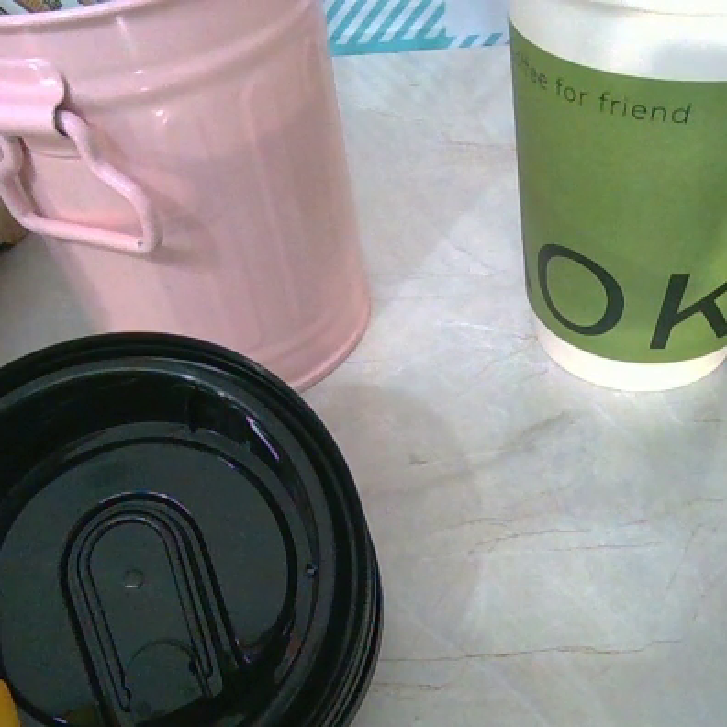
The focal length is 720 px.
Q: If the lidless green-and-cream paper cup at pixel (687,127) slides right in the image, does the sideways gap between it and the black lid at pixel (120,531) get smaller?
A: no
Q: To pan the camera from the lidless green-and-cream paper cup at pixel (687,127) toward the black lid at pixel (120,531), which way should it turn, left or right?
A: left
